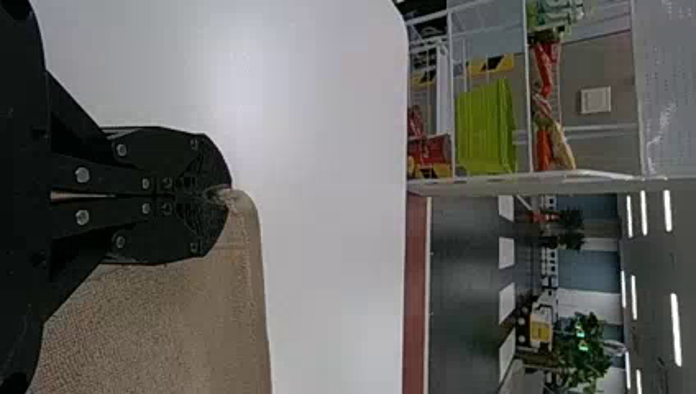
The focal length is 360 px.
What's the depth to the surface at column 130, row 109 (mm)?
212
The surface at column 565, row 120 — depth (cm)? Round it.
181
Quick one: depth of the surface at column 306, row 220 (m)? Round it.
0.35
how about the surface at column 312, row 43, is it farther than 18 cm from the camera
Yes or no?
yes
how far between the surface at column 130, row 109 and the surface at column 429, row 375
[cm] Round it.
327
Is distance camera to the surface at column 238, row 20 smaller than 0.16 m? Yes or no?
no
